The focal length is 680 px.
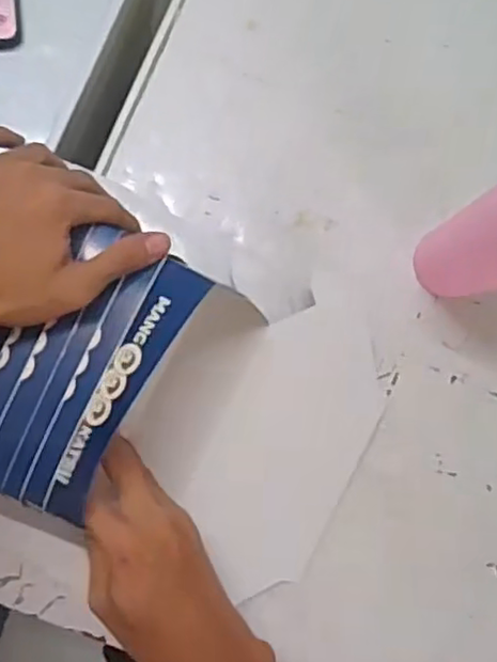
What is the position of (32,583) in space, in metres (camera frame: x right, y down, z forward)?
(-0.163, 0.190, 0.512)

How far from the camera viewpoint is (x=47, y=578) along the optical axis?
0.513m

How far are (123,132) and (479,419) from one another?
1.233ft

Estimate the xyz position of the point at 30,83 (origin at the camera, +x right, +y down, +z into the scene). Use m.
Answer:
(-0.174, -0.197, 0.541)

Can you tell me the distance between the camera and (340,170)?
0.574 m

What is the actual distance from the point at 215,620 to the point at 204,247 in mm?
279

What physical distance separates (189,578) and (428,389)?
0.867ft

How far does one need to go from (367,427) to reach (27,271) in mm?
298

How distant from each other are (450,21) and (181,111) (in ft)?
0.929

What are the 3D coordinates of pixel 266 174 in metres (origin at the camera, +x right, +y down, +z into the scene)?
(0.014, -0.131, 0.572)

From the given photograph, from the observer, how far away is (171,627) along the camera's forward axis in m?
0.400

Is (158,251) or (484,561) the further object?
(484,561)

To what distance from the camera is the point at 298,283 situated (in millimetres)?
549

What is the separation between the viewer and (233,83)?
1.890ft

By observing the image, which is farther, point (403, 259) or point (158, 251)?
point (403, 259)

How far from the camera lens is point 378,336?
55.2 centimetres

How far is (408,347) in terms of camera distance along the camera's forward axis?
568 millimetres

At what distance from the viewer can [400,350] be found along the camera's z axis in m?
0.566

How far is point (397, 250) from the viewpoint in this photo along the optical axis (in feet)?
1.854

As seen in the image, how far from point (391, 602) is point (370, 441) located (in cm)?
13.3

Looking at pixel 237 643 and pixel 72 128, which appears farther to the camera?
pixel 72 128
